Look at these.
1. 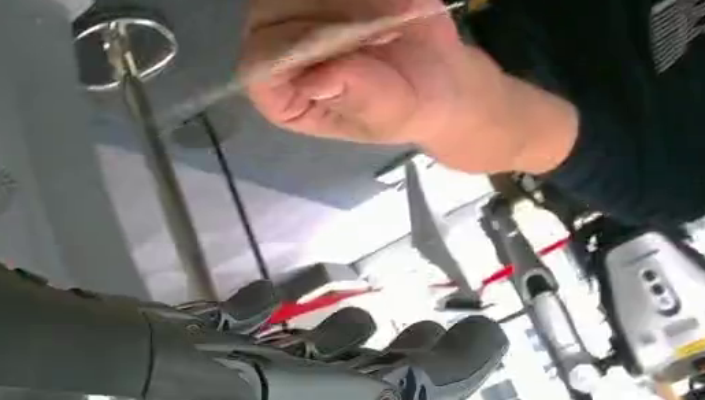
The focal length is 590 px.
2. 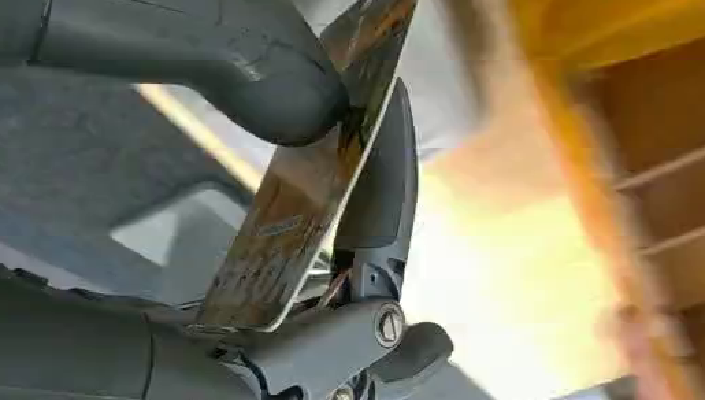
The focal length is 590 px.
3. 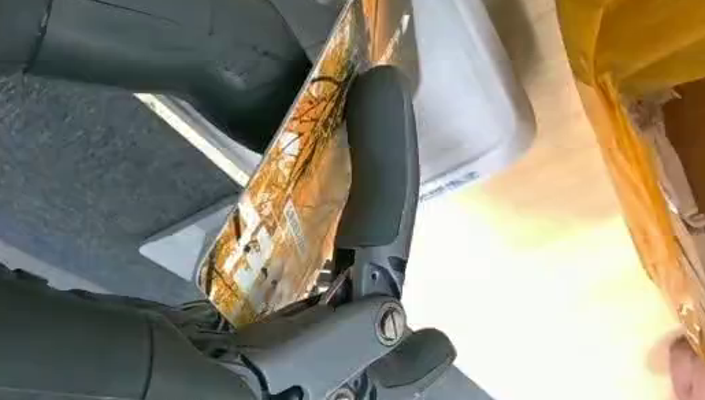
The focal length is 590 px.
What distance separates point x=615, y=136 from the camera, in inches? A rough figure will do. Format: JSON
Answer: {"estimate_in": 6}
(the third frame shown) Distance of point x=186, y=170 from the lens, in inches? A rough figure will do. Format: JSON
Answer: {"estimate_in": 50}
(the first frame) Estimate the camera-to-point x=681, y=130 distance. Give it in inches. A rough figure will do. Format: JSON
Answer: {"estimate_in": 28}
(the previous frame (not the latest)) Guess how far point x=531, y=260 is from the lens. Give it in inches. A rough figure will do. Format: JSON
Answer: {"estimate_in": 14}
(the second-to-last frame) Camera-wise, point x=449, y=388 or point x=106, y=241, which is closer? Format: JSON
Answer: {"estimate": "point x=106, y=241"}
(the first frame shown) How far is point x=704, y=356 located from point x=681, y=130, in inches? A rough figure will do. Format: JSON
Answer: {"estimate_in": 43}
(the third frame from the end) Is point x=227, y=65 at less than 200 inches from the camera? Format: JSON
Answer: {"estimate": true}
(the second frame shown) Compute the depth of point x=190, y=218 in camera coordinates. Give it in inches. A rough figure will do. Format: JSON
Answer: {"estimate_in": 56}
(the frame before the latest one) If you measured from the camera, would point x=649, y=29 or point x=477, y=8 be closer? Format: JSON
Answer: {"estimate": "point x=649, y=29"}
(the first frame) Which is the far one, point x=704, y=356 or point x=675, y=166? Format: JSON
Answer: {"estimate": "point x=704, y=356"}
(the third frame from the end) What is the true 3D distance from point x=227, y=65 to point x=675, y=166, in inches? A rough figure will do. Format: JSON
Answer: {"estimate_in": 63}
